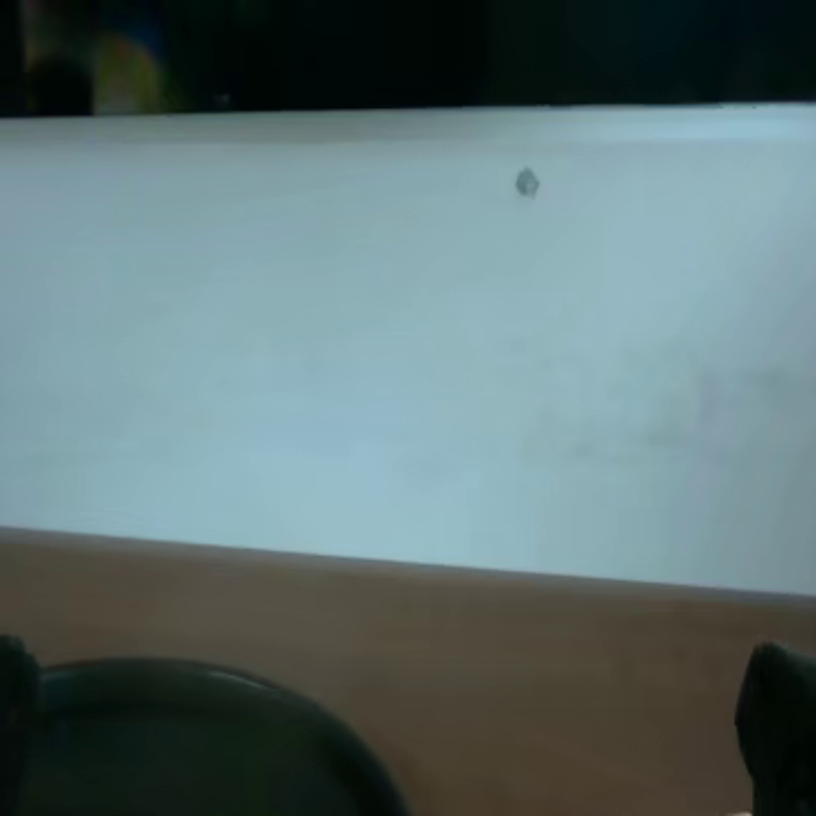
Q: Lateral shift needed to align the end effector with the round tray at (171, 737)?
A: 133mm to the left.
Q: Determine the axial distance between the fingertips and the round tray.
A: 255mm.
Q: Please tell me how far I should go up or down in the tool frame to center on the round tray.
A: 305mm down.
